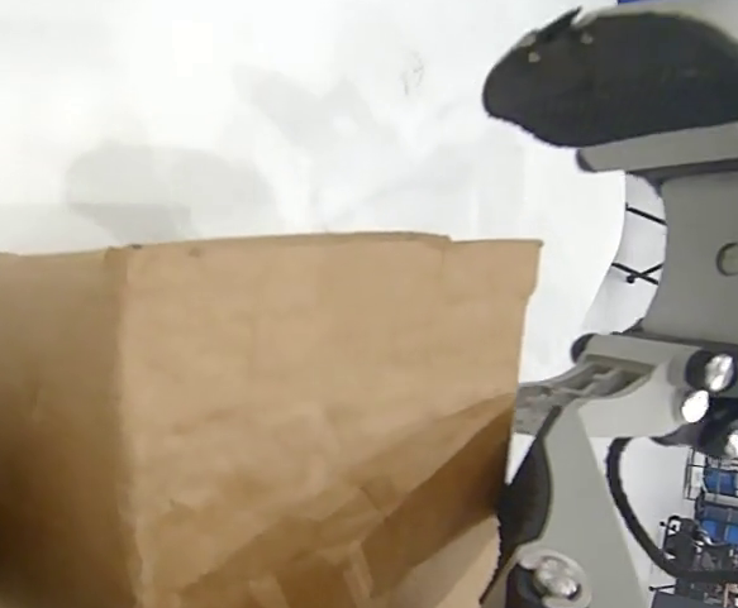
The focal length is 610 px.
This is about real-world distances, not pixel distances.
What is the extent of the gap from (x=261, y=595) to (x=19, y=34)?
0.133 meters

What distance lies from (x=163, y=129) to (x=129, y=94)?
0.014 meters

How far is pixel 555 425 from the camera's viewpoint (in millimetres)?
116

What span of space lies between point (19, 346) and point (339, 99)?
0.195m

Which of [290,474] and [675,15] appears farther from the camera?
[675,15]

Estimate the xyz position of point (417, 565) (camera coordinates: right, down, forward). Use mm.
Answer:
(9, 46, 108)

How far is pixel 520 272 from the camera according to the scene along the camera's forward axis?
125 millimetres

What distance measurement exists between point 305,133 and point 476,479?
153 millimetres

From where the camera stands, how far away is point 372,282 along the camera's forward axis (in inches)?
3.74

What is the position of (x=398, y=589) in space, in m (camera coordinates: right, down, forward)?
(0.006, 0.049, 0.104)

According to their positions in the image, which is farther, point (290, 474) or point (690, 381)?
point (690, 381)

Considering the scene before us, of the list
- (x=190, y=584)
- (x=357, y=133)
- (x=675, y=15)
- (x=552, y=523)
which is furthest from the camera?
(x=357, y=133)

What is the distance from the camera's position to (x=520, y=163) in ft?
1.414

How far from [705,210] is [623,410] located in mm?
67

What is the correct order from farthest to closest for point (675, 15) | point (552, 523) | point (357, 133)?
point (357, 133) → point (675, 15) → point (552, 523)

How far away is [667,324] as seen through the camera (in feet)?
0.624

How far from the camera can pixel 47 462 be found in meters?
0.075

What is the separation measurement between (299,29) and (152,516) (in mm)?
200

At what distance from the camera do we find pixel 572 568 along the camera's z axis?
8.7cm

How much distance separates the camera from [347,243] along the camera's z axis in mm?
91

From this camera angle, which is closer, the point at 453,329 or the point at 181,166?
the point at 453,329

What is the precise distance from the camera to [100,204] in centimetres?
15.1

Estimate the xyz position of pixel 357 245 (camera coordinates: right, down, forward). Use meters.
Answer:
(-0.002, -0.008, 0.092)
